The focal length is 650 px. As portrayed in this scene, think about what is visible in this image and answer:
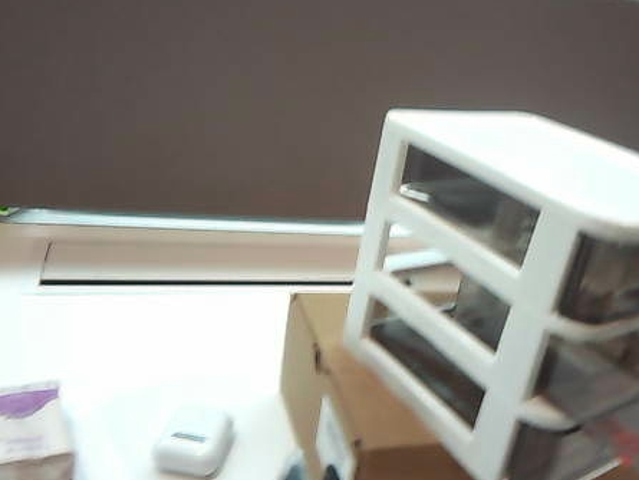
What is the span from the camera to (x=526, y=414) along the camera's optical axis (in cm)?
30.3

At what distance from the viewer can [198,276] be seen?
2.282 feet

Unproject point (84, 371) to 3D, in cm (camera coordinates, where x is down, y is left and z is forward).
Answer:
(10.2, 18.2, 53.0)

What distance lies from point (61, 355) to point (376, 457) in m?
0.306

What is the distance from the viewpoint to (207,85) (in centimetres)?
69.4

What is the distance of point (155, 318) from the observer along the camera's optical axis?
2.008 feet

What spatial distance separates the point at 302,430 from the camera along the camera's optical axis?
18.26 inches

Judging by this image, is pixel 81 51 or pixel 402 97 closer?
pixel 81 51

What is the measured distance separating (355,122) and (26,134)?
0.340 m

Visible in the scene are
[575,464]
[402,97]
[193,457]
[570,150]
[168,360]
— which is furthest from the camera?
[402,97]

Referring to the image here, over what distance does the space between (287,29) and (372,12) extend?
9.3cm

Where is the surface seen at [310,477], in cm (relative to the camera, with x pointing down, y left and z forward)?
(15.8, 0.5, 44.0)

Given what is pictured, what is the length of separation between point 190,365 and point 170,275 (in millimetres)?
162

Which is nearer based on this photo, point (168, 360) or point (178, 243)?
point (168, 360)

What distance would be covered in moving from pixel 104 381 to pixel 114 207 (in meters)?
0.265

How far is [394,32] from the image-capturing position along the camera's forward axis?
709mm

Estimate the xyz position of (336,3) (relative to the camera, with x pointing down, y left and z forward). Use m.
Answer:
(-0.248, -0.018, 0.682)

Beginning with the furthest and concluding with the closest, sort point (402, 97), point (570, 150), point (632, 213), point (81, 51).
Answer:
point (402, 97) > point (81, 51) > point (570, 150) > point (632, 213)

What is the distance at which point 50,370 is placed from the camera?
0.527 metres

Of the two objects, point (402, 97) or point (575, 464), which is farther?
point (402, 97)

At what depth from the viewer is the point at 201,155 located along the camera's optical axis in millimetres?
729

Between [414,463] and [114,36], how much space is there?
0.503 m

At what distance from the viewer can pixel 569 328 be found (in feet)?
0.928
